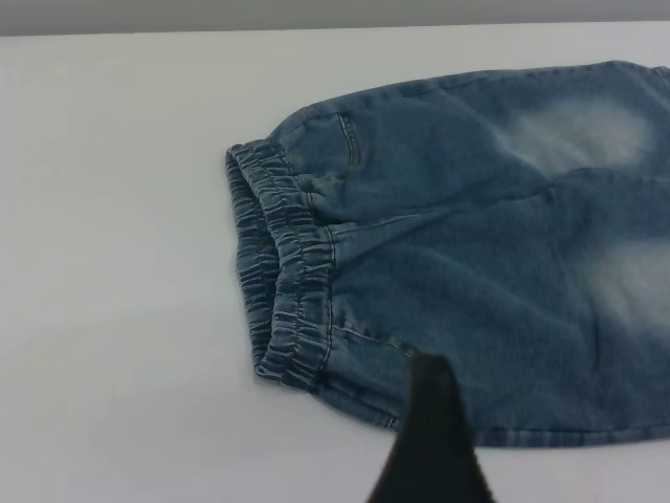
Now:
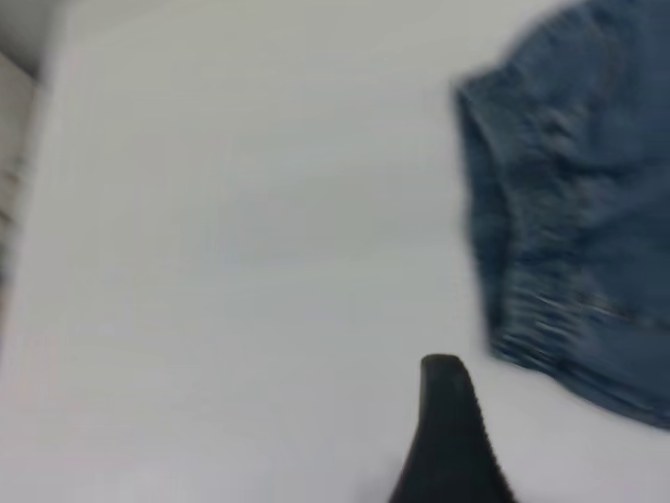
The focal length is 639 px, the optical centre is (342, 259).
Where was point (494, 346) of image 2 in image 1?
[259, 368]
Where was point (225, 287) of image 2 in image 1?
out of view
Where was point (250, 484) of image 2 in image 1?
out of view
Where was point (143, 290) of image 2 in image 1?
out of view
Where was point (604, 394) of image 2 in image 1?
[358, 404]
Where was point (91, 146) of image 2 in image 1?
out of view
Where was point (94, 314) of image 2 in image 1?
out of view
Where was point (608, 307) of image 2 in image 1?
[359, 326]
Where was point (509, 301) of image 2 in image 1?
[273, 323]
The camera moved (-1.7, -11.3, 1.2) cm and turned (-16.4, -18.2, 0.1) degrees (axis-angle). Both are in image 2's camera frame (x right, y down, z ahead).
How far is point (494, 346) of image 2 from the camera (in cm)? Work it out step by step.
Same point in image 1: (259, 368)
Lens distortion: small
Without the rotation = (259, 368) rotated by (16.4, 18.2, -0.1) degrees = (465, 182)
Disparity in y = 182 − 346 = -164 px
Pixels from centre = 182 − 259 = -77 px
Depth = (focal length × move down − pixels from centre × move ahead) / disparity = (639 × (-11.3) − (-77) × 1.2) / (-164) = (-7220.7 − (-92.4)) / (-164) = -7128.3 / (-164) = 43.5 cm
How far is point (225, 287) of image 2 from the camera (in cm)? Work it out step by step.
Same point in image 1: out of view, so can't triangulate
Depth ≈ 50.4 cm
